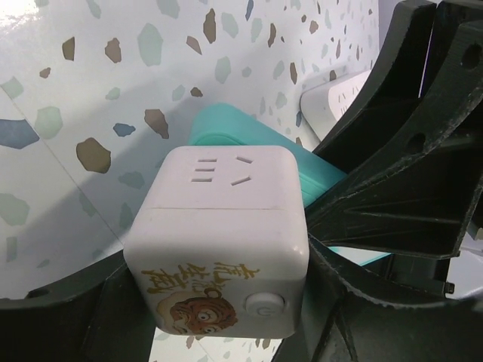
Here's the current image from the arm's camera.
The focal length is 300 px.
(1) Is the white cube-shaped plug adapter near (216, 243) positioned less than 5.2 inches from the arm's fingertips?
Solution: yes
